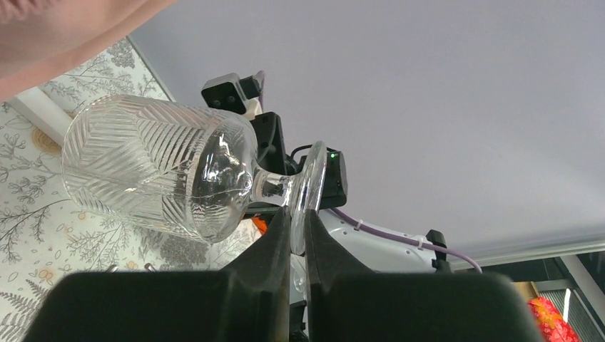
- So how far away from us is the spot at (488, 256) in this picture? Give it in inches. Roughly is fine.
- 33in
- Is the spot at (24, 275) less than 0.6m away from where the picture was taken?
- yep
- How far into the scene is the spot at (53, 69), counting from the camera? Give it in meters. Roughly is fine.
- 0.23m
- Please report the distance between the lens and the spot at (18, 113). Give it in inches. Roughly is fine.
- 14in
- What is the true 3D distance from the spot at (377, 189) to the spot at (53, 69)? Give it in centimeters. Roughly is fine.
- 68cm
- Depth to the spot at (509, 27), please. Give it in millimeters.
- 527mm
